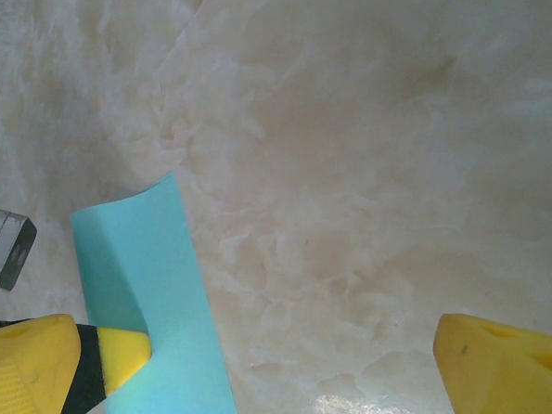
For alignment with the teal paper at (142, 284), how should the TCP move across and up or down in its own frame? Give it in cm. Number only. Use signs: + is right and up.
(-7.7, -8.9)
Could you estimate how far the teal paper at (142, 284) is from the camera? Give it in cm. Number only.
24.7
